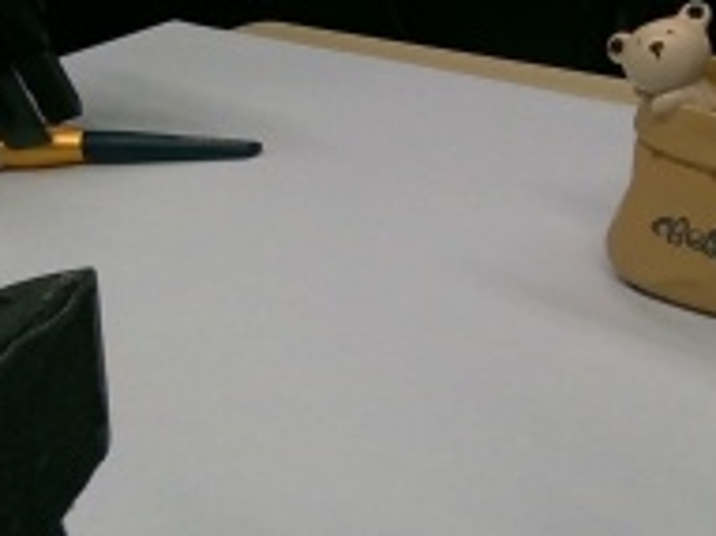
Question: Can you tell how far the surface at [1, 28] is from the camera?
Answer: 18 inches

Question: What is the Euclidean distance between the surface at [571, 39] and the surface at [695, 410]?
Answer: 53 inches

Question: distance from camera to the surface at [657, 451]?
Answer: 9 inches

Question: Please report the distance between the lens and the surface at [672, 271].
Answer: 11 inches

